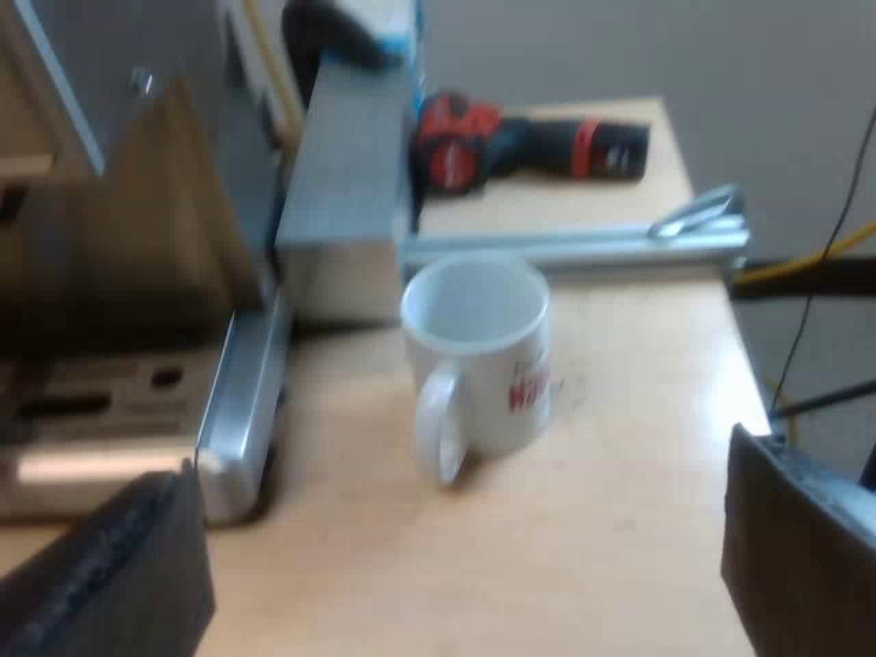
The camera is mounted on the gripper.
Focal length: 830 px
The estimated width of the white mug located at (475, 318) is 0.076 meters.
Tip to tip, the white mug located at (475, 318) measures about 0.114 meters.
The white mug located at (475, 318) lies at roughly 0.504 meters from the camera.
